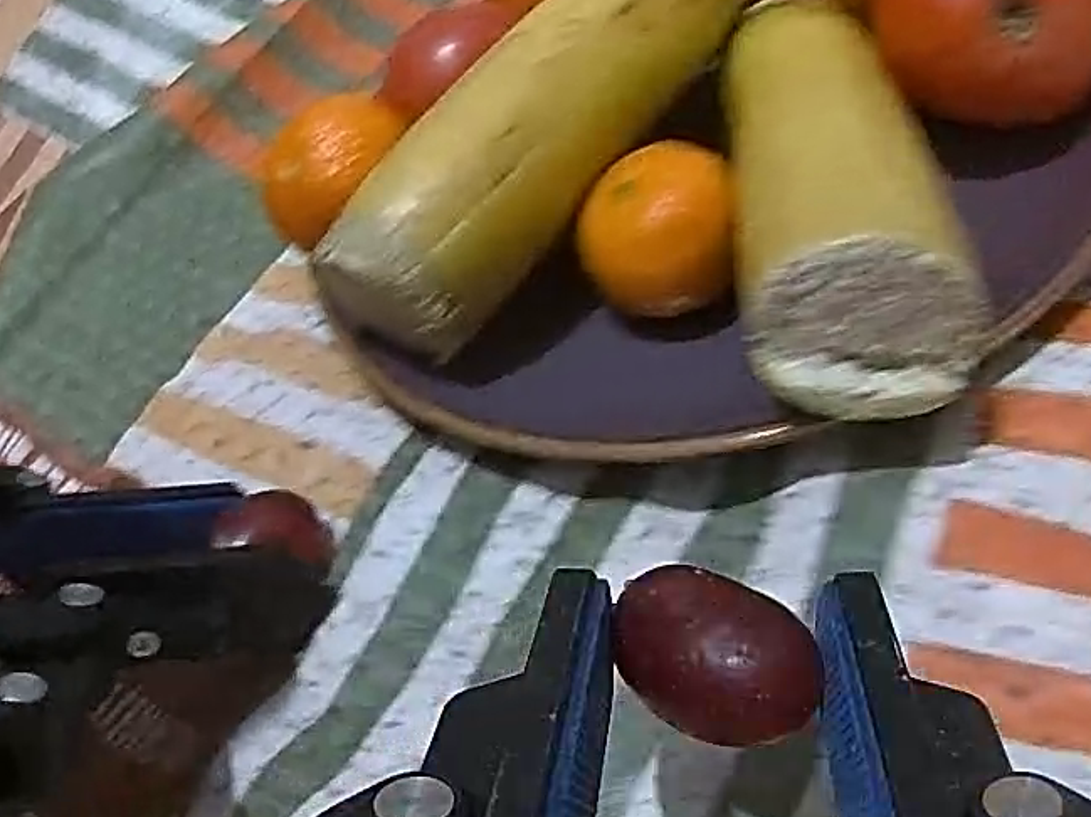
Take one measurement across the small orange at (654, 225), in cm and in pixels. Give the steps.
Physical span: about 3.3 cm
Opposite edges: (654, 143), (654, 316)
Span in the image = 316 - 143 = 173 px
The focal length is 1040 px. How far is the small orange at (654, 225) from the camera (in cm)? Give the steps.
Depth = focal length * physical span / span in the image = 1040 * 3.3 / 173 = 19.8 cm
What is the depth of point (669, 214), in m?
0.192
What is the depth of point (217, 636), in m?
0.155
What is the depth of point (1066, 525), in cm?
15.9
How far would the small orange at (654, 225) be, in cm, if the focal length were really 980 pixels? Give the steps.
Depth = focal length * physical span / span in the image = 980 * 3.3 / 173 = 18.7 cm
